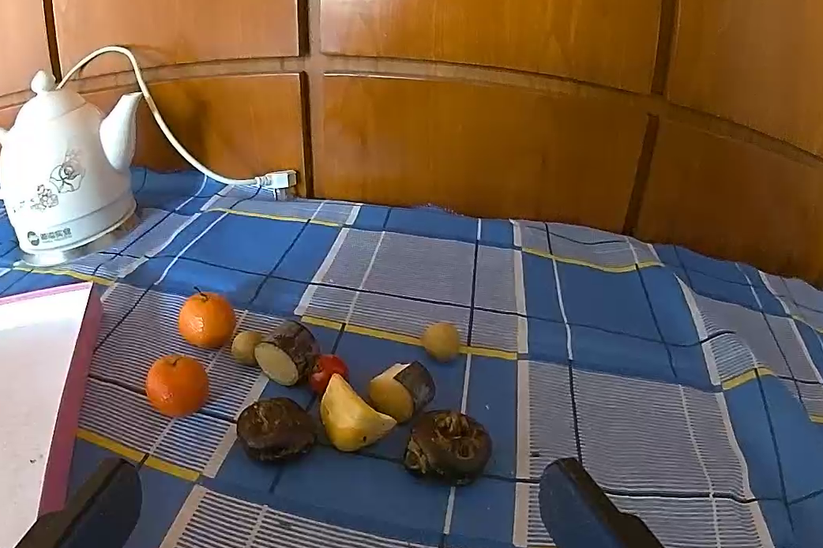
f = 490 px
[request] Numbering the items starting from the image's right edge, which gets number 1, the white ceramic electric kettle or the yellow wedge? Format: JSON
[reply] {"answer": "the yellow wedge"}
[request] Tallying items from right to left across the image, does the white ceramic electric kettle get tallied before the small red fruit at (328, 369)? Format: JSON
[reply] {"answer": "no"}
[request] In OpenGL-style texture coordinates with v = 0 at the bottom of the image, which has the greater v, the white ceramic electric kettle or the yellow wedge? Format: JSON
[reply] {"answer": "the white ceramic electric kettle"}
[request] Sorting by position in the frame with the lowest in the image listed first, which of the white ceramic electric kettle or the small red fruit at (328, 369) comes first? Format: JSON
[reply] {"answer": "the small red fruit"}
